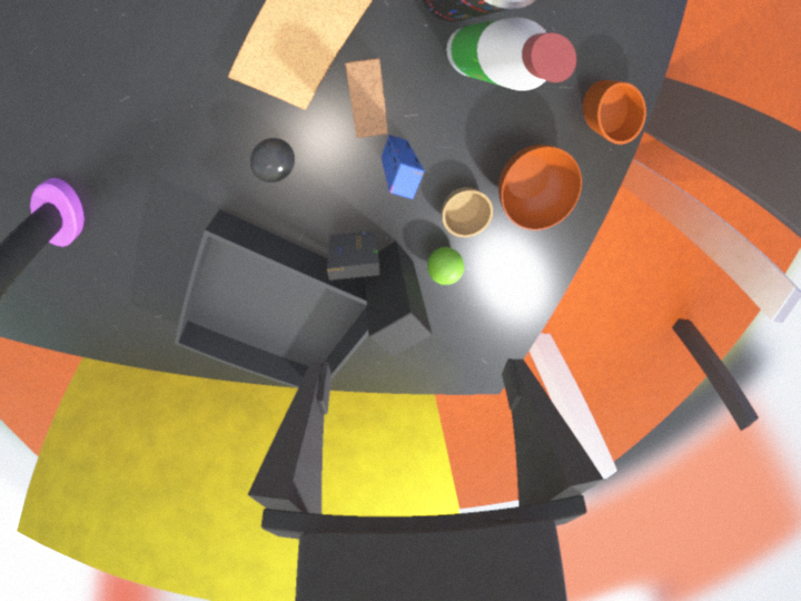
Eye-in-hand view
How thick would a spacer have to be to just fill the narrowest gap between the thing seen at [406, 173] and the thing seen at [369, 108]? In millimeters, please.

7mm.

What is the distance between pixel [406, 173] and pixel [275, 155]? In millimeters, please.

122mm.

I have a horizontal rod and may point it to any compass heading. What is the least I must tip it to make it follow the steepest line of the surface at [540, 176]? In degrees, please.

0°.

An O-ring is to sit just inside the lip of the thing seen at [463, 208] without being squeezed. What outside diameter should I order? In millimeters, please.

50mm.

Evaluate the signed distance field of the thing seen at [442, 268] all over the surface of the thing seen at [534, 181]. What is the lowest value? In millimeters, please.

71mm.

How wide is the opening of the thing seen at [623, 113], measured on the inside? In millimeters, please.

64mm.

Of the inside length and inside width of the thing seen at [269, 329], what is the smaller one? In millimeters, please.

177mm.

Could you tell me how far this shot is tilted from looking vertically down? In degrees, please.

41°.

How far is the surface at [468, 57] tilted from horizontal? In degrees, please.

90°.

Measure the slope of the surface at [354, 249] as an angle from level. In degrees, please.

90°.

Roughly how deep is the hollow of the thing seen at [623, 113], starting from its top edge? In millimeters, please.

27mm.

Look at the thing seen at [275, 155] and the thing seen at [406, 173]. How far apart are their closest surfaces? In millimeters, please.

82mm.

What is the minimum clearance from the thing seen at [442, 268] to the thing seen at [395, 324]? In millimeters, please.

13mm.

